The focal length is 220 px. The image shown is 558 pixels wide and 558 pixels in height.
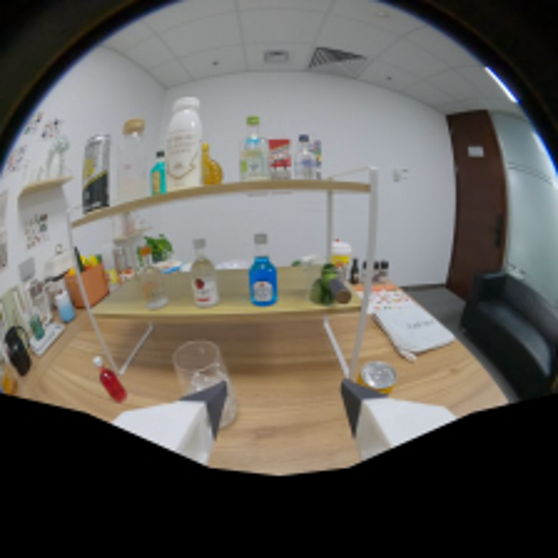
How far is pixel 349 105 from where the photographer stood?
1599 millimetres

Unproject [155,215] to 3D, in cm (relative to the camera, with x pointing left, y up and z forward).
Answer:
(119.8, 63.3, 180.4)

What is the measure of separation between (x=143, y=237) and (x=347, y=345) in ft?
5.662

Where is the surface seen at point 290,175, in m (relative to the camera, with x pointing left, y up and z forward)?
(-0.103, 0.984, 1.875)

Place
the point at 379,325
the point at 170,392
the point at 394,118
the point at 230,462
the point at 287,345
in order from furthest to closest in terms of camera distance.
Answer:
the point at 394,118
the point at 379,325
the point at 287,345
the point at 170,392
the point at 230,462

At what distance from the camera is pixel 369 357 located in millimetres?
412

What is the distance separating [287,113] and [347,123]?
0.609 meters

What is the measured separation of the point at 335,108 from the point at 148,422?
8.070 ft

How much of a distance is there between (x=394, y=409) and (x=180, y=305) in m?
0.320

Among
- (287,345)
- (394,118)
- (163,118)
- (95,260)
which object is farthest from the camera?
(394,118)

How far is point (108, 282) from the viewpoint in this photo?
688 millimetres

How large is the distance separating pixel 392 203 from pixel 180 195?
233.3 cm

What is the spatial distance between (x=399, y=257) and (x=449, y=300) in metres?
0.899

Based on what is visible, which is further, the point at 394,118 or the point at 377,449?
the point at 394,118

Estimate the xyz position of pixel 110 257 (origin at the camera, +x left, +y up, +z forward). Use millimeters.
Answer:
(661, 89, 661)

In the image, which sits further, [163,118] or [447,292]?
[447,292]

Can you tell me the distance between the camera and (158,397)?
1.015 ft

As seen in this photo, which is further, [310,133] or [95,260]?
[310,133]

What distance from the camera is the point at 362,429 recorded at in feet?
0.272

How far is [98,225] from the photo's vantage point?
1001 mm

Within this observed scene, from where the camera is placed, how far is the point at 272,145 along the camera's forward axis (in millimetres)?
1763

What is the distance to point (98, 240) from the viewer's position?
1.020m

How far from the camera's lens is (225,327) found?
54.0cm
